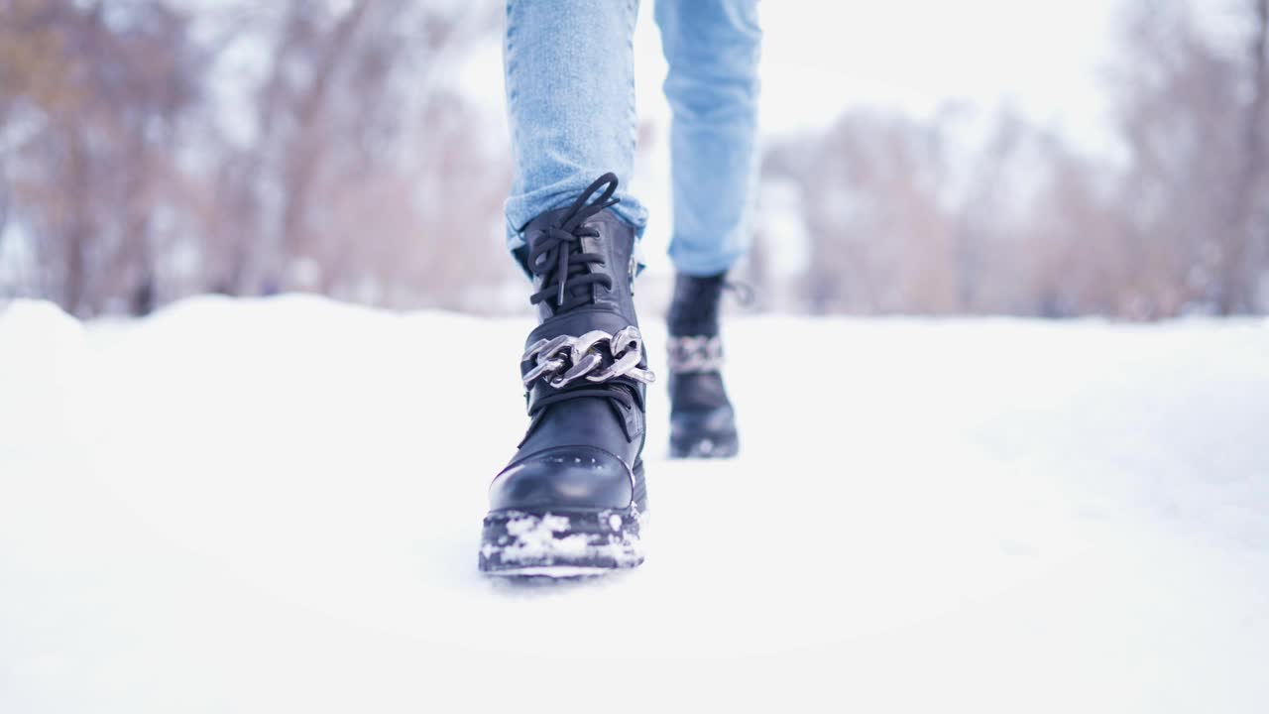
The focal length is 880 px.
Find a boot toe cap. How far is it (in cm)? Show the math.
Location: (563, 480)
Endpoints: (490, 486), (633, 477)
Size in the image = sqrt((633 - 490)**2 + (486 - 477)**2) = 143 px
Actual size ~ 8.7 cm
Depth = focal length * actual size / size in the image = 880 * 8.7 / 143 = 53.5 cm
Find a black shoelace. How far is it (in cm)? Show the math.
Location: (576, 290)
Endpoints: (579, 195), (581, 397)
Size in the image = sqrt((581 - 579)**2 + (397 - 195)**2) = 202 px
Actual size ~ 14.1 cm
Depth = focal length * actual size / size in the image = 880 * 14.1 / 202 = 61.4 cm
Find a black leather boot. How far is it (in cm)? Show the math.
Location: (575, 403)
Endpoints: (560, 574), (606, 175)
Size in the image = sqrt((606 - 560)**2 + (574 - 175)**2) = 402 px
Actual size ~ 26.9 cm
Depth = focal length * actual size / size in the image = 880 * 26.9 / 402 = 58.9 cm
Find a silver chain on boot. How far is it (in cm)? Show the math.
Location: (588, 358)
Endpoints: (520, 361), (642, 355)
Size in the image = sqrt((642 - 520)**2 + (361 - 355)**2) = 122 px
Actual size ~ 8.2 cm
Depth = focal length * actual size / size in the image = 880 * 8.2 / 122 = 59.1 cm
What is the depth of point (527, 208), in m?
0.63
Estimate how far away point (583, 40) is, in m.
0.62
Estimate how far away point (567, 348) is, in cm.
59.2
